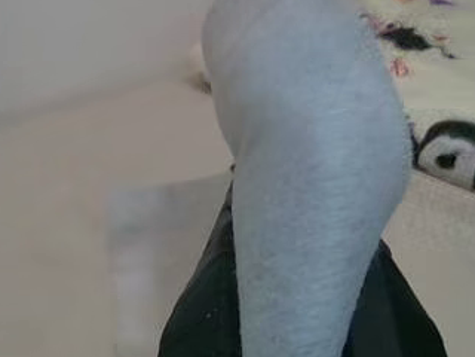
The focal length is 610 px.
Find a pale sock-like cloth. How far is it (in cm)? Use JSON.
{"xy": [312, 124], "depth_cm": 6.9}
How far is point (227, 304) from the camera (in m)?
0.067
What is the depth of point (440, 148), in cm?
60.5
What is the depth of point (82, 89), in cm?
90.4
